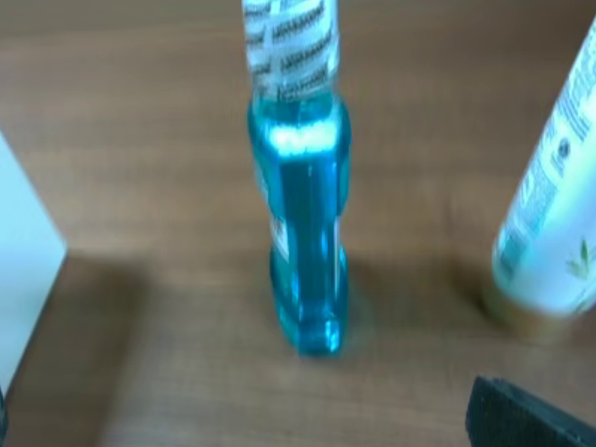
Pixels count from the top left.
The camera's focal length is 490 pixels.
- Let me know the depth of pixel (x=471, y=333).
- Along the camera's viewing axis, pixel (x=471, y=333) is 0.262 m out.
- Let me know the depth of pixel (x=361, y=69).
- Along the camera's viewing axis, pixel (x=361, y=69) is 0.464 m out.
- Let me know the depth of pixel (x=407, y=136).
- Along the camera's viewing axis, pixel (x=407, y=136) is 0.386 m out.
